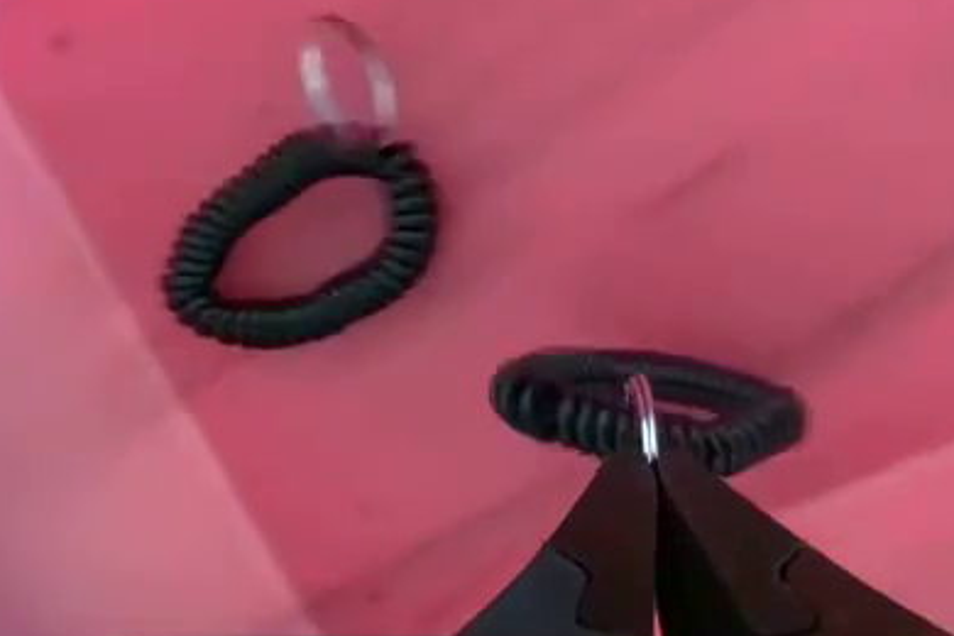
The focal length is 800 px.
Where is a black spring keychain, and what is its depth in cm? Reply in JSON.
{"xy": [333, 150], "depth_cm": 14.9}
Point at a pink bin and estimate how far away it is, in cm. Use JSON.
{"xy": [908, 157], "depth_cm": 14.9}
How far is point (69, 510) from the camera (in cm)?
15.4
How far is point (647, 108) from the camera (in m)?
0.149
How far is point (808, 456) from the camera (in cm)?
16.3
